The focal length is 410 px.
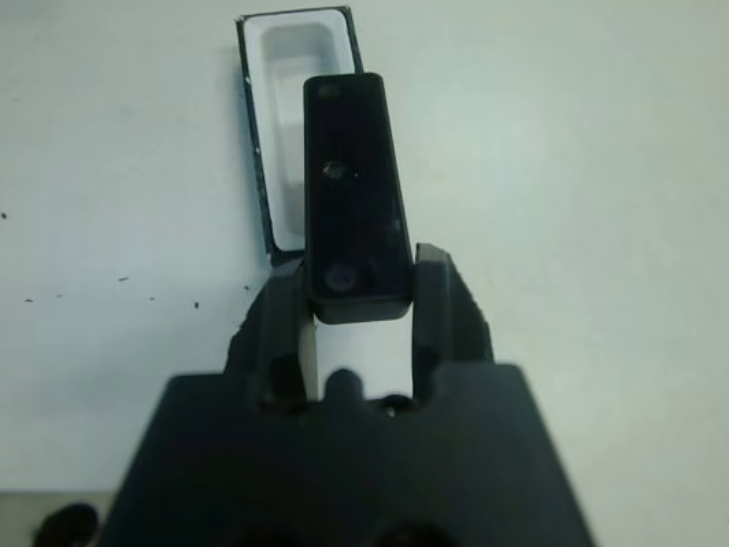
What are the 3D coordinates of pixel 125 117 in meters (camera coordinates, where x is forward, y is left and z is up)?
(0.176, 0.105, 0.068)

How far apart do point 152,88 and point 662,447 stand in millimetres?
262

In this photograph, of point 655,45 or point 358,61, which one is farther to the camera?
point 655,45

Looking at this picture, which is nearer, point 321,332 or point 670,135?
point 321,332

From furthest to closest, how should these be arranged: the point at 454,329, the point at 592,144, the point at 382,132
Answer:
1. the point at 592,144
2. the point at 382,132
3. the point at 454,329

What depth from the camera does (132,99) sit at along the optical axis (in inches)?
7.00

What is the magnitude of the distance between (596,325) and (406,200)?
0.095 meters

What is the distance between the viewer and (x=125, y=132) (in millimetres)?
174

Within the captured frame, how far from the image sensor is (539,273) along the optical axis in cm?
17.5

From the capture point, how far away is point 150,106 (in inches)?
7.00

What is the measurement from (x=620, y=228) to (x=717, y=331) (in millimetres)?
59

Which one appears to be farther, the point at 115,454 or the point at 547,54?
the point at 547,54

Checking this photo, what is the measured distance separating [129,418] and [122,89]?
0.461ft

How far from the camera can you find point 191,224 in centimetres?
16.7

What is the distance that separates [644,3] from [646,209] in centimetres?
11.6

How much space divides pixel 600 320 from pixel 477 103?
0.110 metres

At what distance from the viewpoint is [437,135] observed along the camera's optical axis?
0.185 m

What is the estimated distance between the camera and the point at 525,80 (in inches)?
7.69

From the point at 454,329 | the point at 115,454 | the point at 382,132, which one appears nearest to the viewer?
the point at 454,329

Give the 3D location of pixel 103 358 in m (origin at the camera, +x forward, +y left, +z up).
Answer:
(0.153, 0.100, -0.033)

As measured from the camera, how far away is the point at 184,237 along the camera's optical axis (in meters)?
0.166

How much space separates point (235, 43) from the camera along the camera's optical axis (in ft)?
0.616

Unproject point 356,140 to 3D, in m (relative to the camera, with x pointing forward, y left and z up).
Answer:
(0.124, 0.002, 0.041)
